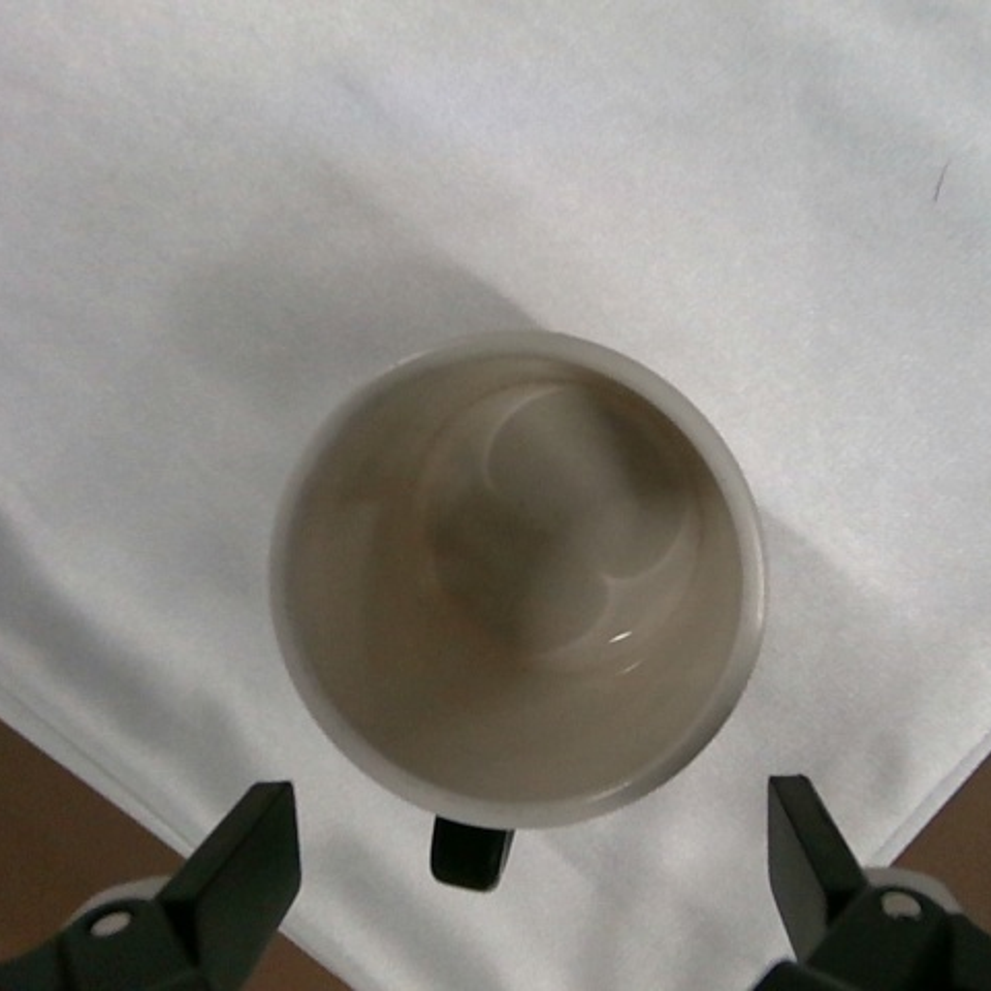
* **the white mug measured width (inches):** 3.9
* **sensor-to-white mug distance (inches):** 9.1
